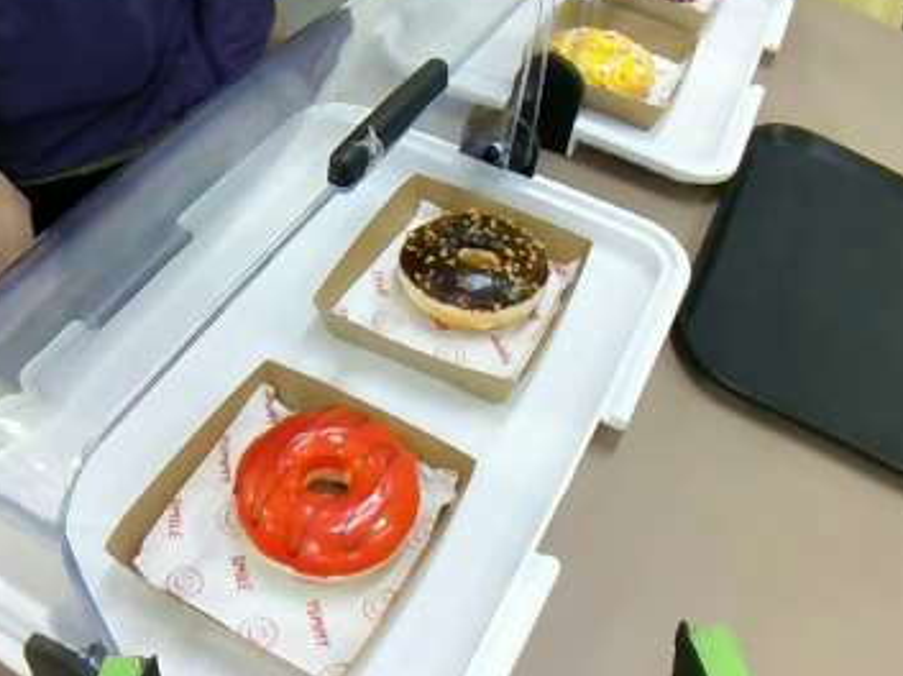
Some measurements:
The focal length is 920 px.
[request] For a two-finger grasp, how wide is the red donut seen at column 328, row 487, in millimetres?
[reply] 89
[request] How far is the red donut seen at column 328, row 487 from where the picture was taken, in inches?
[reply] 18.3
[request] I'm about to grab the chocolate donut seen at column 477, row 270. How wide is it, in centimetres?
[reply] 9.4
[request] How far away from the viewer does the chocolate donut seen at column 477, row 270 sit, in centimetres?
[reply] 56.5
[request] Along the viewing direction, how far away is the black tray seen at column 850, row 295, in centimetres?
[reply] 61.8
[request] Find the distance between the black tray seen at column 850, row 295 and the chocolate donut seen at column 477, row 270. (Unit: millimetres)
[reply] 295
